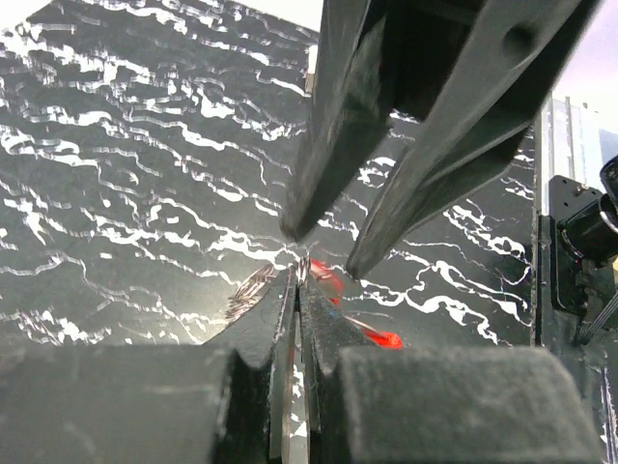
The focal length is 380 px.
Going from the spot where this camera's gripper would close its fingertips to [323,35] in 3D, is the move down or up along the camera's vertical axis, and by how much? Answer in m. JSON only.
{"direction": "up", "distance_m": 0.082}

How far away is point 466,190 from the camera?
144 mm

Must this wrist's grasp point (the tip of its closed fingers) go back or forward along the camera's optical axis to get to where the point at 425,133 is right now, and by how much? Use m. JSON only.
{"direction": "back", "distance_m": 0.041}

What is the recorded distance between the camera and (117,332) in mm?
315

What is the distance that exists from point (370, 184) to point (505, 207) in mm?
171

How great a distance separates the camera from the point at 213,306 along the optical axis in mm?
339

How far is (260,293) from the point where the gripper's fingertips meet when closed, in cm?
21.1

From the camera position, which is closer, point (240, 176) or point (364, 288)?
point (364, 288)

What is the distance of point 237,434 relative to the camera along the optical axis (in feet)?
0.14

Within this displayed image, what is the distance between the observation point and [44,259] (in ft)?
1.10

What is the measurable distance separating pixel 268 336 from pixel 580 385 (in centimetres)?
40.4

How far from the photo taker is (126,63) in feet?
1.58

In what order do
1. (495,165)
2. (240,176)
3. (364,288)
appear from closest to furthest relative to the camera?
(495,165), (364,288), (240,176)

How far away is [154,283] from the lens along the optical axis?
0.34 m

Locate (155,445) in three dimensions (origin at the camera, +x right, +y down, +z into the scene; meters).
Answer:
(-0.011, 0.016, 0.029)

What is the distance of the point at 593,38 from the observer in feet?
1.72

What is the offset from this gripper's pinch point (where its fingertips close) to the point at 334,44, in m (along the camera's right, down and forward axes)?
(0.012, -0.078, -0.032)

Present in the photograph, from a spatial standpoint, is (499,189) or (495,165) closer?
(495,165)

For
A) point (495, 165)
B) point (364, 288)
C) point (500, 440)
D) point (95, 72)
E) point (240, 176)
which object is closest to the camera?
point (500, 440)

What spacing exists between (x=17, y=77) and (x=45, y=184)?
0.549 feet

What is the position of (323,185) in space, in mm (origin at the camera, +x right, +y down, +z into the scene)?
(8, -18, 140)

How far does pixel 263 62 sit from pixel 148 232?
0.30 m

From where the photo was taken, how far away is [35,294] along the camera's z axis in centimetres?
31.9

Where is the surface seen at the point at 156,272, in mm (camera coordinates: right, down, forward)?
(-133, 34, 347)

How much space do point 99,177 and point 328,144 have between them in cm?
34.1

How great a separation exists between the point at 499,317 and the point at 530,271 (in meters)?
0.08
